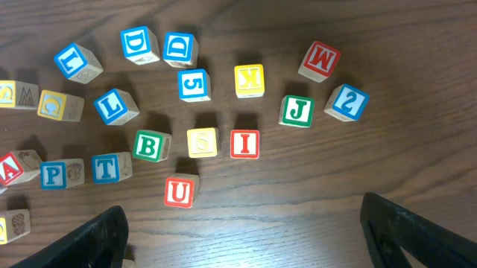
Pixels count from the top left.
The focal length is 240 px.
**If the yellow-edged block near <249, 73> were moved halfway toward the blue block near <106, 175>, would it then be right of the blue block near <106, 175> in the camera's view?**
Yes

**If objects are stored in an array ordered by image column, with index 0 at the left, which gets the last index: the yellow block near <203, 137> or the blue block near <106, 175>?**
The yellow block

